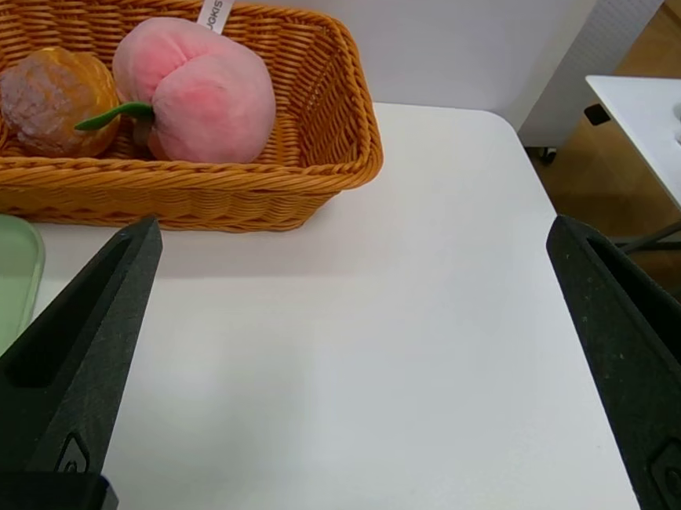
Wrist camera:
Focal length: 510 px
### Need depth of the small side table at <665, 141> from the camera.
105.8 cm

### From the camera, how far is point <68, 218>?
34.6 cm

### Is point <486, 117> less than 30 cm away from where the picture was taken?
no

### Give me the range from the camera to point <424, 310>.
37.2 cm

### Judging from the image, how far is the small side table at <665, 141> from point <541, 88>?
67.3 cm

